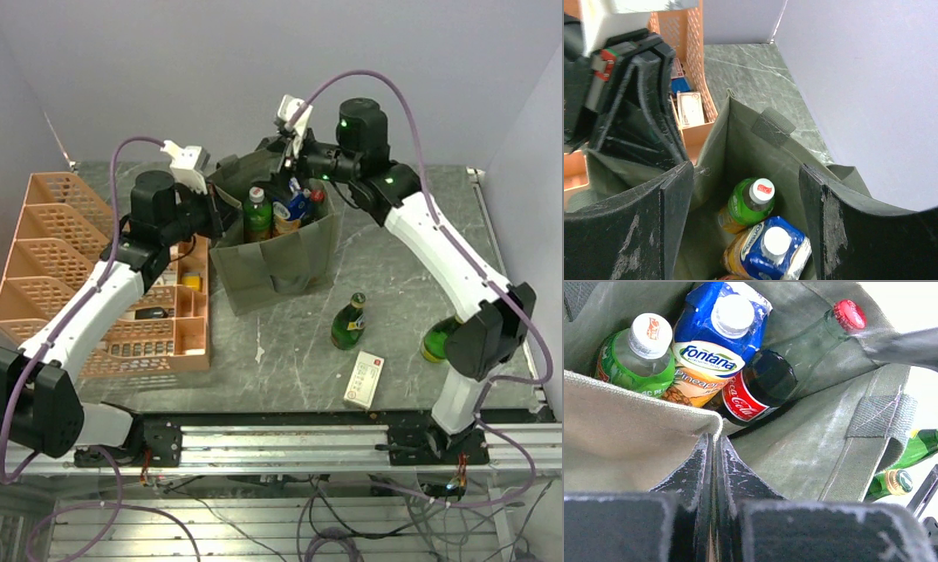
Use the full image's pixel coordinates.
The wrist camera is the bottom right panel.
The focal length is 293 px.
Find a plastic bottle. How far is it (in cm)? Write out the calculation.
Location: (637, 358)
Edge pixels: (605, 340), (674, 362)
Apparent size = √((674 - 605)² + (362 - 340)²) = 72 px
Actual size ≈ 5.8 cm
Depth = focal length · actual size / apparent size = 293 · 5.8 / 72 = 23.6 cm
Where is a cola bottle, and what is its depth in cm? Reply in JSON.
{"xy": [767, 384], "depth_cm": 28.3}
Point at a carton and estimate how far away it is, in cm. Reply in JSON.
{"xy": [719, 335], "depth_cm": 23.4}
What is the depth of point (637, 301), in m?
0.250
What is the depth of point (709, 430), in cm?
13.9
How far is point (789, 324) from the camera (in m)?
0.274
